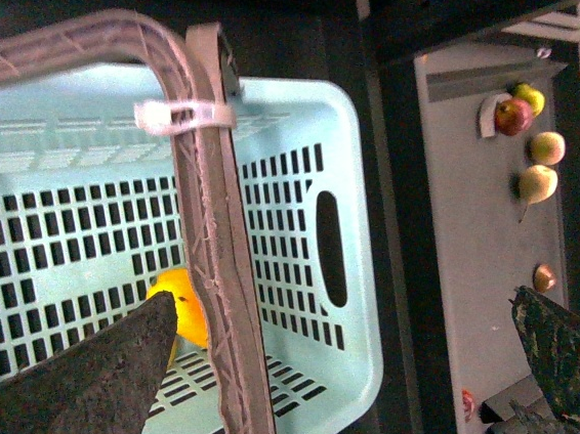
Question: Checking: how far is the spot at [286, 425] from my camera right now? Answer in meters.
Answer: 0.325 meters

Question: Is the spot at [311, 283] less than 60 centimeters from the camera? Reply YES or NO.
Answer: YES

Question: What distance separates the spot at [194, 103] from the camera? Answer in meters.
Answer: 0.137 meters

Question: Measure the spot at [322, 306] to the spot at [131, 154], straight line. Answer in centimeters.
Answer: 22.5 centimeters

